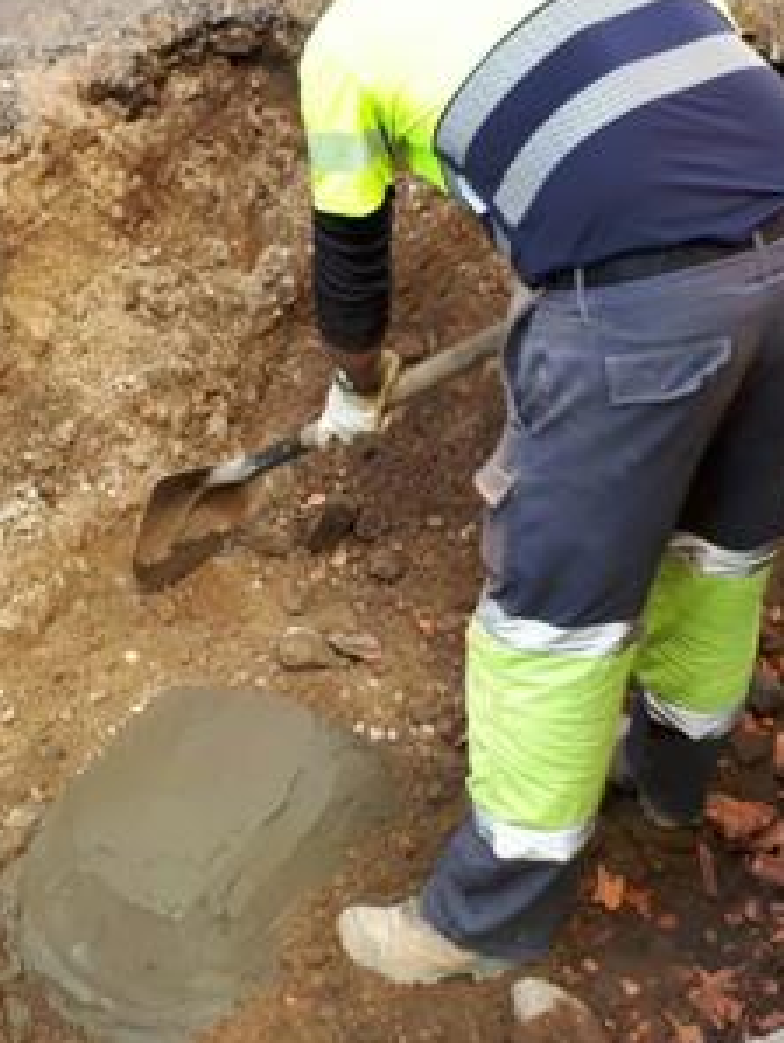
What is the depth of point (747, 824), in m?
3.25
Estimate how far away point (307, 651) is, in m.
3.71
